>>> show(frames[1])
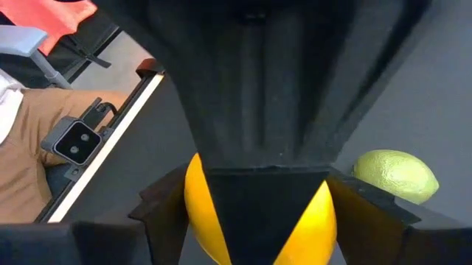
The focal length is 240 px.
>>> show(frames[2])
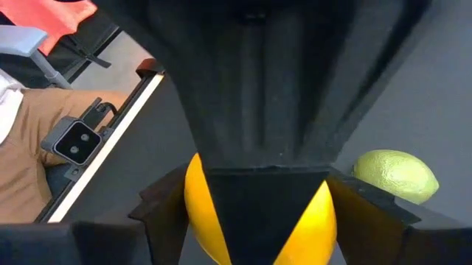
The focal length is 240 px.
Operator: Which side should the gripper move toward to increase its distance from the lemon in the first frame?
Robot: left
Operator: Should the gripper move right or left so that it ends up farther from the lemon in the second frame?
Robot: left
